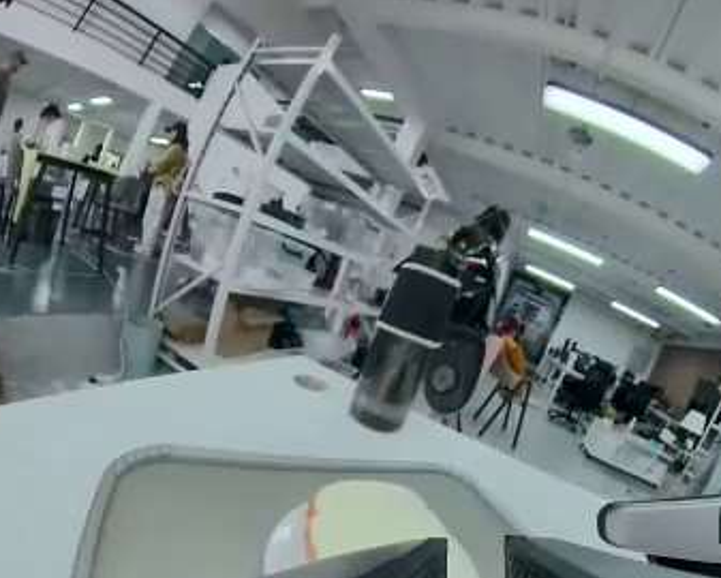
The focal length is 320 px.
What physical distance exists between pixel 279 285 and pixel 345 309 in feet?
2.935

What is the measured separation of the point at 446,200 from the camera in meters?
4.977

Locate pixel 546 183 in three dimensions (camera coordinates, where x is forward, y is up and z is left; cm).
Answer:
(331.0, 131.4, -198.6)

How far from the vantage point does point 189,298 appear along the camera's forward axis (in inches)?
97.36

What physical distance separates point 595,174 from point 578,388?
9.558 feet

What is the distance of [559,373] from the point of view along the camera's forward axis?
385.5cm

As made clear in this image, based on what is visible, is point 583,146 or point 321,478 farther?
point 583,146

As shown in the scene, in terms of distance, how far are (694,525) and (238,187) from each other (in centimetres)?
233.0

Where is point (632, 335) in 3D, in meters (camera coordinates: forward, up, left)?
(3.553, -0.473, -3.837)

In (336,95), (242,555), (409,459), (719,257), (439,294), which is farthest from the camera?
(719,257)

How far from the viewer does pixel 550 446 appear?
2.632 meters

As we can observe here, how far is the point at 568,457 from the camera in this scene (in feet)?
7.982

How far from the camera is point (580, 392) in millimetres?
3670

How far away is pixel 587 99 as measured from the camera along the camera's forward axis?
1.683m

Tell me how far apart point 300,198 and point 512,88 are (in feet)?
6.473

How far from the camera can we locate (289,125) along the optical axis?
1.663 m

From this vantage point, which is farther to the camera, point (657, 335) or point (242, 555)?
point (657, 335)

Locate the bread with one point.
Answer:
(371, 521)
